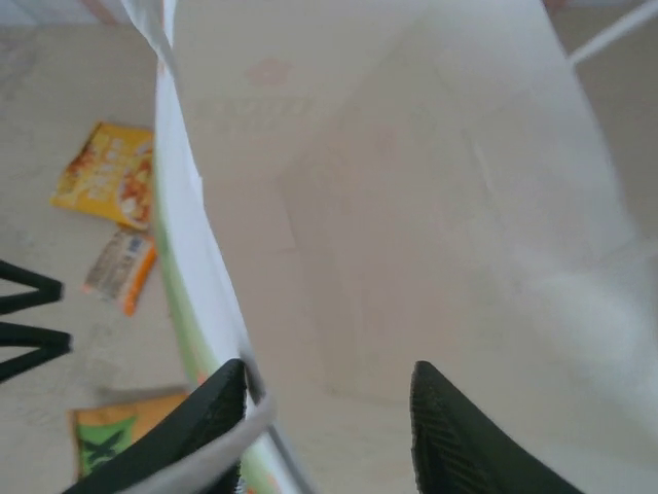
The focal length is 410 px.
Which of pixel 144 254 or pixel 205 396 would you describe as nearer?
pixel 205 396

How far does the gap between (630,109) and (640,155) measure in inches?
2.03

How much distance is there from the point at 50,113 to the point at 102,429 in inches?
18.77

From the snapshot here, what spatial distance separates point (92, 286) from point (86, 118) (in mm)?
263

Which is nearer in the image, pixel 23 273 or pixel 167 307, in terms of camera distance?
pixel 23 273

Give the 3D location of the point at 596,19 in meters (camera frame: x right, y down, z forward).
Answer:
(0.296, -0.247, 0.440)

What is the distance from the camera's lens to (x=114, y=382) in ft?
1.57

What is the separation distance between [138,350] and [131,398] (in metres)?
0.06

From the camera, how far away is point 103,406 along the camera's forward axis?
0.47 m

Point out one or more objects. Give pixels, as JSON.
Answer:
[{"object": "bag", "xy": [411, 206]}, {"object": "cord handle", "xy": [222, 440]}]

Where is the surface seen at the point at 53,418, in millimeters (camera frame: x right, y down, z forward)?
(-330, 210, 485)

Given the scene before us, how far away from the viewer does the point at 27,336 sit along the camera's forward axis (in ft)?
0.77

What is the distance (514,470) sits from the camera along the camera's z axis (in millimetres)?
61

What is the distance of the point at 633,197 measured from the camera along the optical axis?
389mm

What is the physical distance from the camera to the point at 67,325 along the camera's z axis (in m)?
0.51

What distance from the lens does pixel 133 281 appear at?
19.26 inches

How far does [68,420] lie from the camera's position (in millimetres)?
480

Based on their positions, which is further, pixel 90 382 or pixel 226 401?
pixel 90 382
